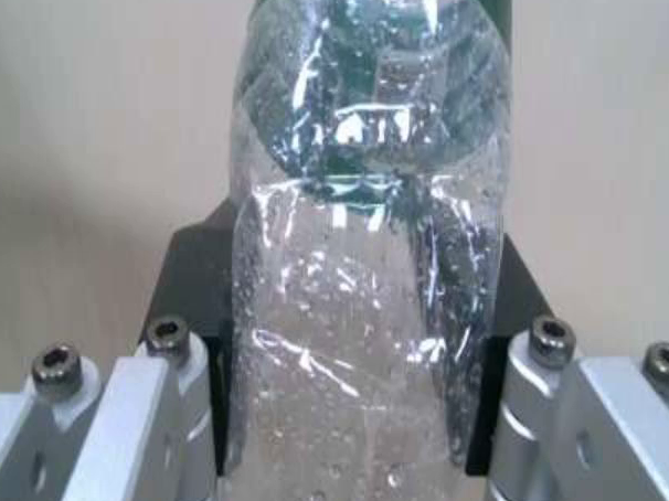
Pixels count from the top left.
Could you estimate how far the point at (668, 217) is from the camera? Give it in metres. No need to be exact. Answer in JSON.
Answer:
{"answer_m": 0.60}
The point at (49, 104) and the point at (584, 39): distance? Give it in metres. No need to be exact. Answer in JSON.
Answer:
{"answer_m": 0.64}
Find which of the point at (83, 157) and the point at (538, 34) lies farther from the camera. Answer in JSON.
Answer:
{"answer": "point at (83, 157)"}
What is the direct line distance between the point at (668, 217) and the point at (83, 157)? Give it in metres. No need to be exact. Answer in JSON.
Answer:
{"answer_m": 0.70}
